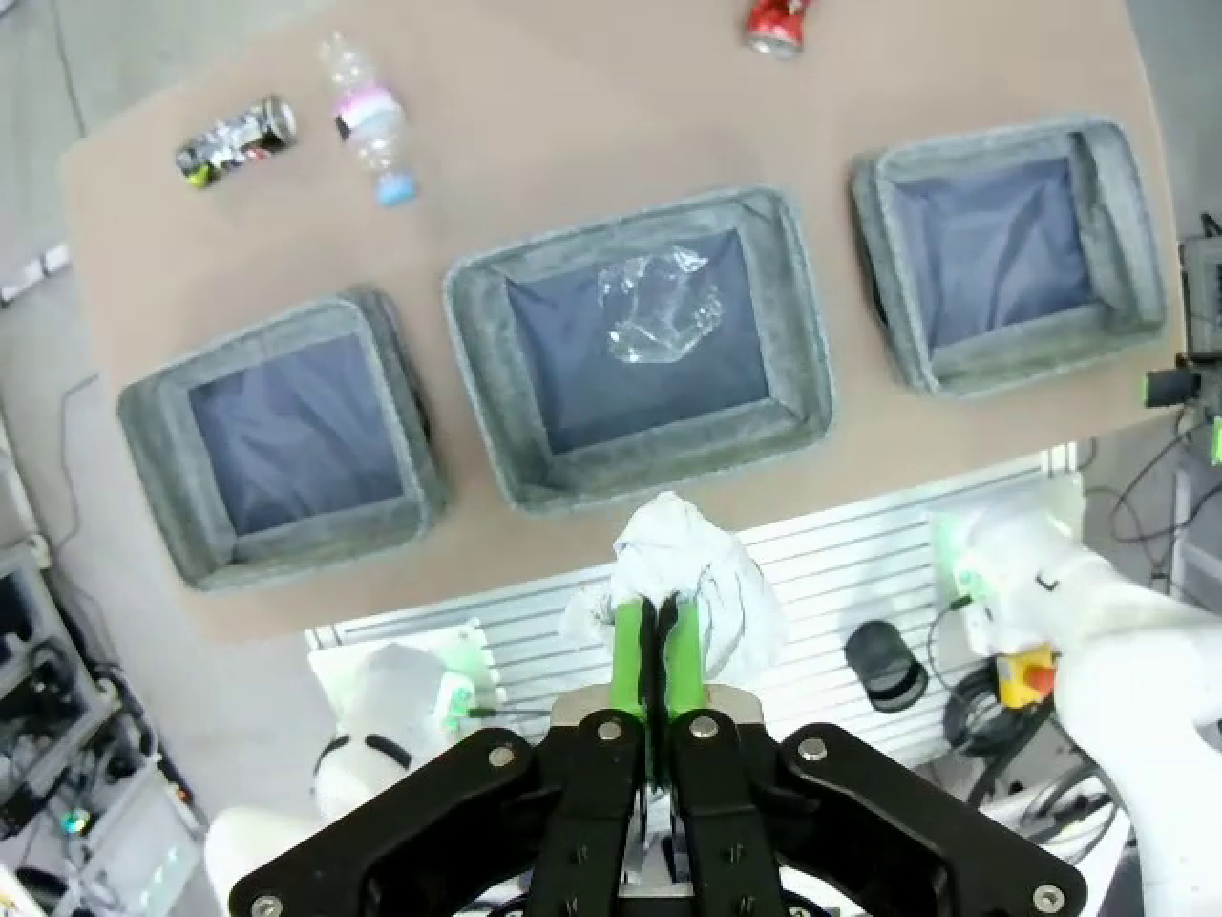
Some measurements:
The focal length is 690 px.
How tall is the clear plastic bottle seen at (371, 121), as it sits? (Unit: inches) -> 2.0 inches
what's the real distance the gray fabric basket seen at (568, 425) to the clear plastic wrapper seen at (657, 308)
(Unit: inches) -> 5.2 inches
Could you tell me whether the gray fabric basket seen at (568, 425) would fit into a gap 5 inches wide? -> no
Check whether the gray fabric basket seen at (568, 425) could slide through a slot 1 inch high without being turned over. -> no
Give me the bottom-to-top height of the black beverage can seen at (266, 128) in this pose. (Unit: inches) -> 2.0 inches
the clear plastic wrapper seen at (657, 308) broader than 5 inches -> no
